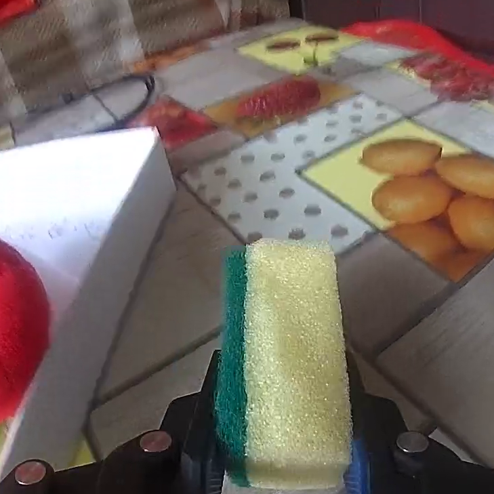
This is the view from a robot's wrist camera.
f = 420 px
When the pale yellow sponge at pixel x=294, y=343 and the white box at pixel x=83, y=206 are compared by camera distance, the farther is the white box.
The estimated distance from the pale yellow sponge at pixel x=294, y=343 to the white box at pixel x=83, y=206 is 8 in.
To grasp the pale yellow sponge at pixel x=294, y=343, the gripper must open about 1 in.
